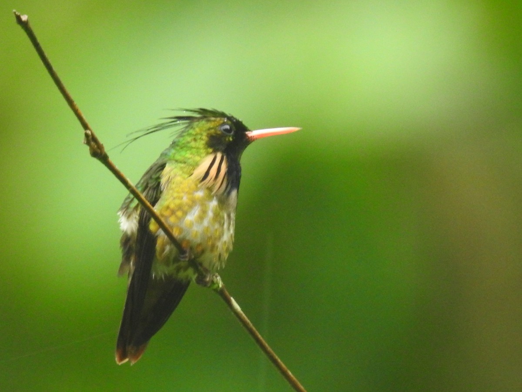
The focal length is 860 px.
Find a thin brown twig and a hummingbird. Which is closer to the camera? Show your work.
Thin brown twig: at (90, 136), depth ≈ 16.1 cm
Hummingbird: at (189, 217), depth ≈ 21.0 cm
Comparison: 16.1 < 21.0
Closer to the camera: thin brown twig
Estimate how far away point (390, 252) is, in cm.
24.3
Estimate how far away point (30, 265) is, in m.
0.21
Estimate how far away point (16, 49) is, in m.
0.23
